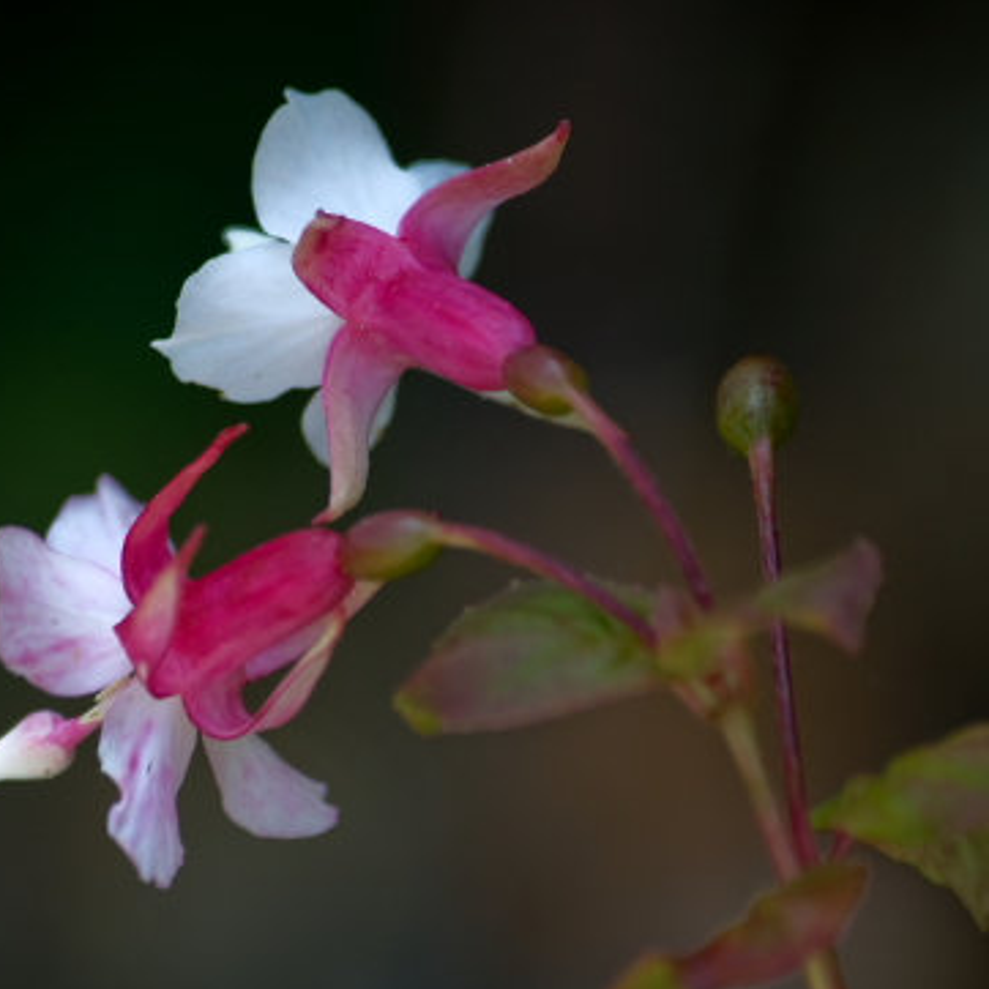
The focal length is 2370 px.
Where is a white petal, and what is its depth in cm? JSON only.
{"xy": [148, 779], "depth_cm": 18.6}
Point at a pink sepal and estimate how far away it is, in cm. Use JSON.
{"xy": [405, 307], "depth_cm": 19.6}
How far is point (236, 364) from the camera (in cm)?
20.7
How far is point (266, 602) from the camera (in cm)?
18.8
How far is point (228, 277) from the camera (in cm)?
20.5
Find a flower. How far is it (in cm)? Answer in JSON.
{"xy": [165, 662], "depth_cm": 18.8}
